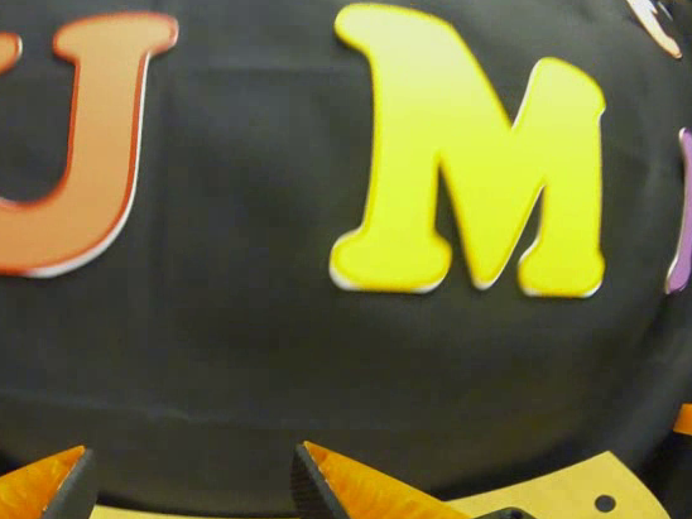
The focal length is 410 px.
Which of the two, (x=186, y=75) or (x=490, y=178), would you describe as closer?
(x=186, y=75)

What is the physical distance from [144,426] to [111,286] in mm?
161

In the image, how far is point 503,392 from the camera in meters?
0.428

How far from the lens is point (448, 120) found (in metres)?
0.338

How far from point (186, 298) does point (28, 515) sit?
0.867ft

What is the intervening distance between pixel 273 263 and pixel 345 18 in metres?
0.257

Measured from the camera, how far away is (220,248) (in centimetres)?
31.4

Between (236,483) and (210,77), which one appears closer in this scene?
(210,77)

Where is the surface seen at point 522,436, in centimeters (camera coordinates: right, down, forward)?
(25.2, 24.1, 44.8)

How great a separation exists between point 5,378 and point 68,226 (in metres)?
0.194

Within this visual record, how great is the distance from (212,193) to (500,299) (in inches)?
11.52

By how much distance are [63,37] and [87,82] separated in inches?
2.95

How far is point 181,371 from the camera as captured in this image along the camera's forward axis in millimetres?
320

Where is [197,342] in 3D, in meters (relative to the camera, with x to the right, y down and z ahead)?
(-0.124, 0.081, 0.320)

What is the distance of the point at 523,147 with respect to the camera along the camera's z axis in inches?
14.27

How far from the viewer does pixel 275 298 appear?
0.330 metres

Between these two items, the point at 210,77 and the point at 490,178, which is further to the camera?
the point at 490,178

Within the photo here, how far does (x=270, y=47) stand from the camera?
30.6cm

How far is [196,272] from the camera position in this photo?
312 millimetres

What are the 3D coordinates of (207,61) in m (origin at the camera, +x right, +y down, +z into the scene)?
(-0.103, -0.198, 0.297)

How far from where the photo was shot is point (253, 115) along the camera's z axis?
309 millimetres
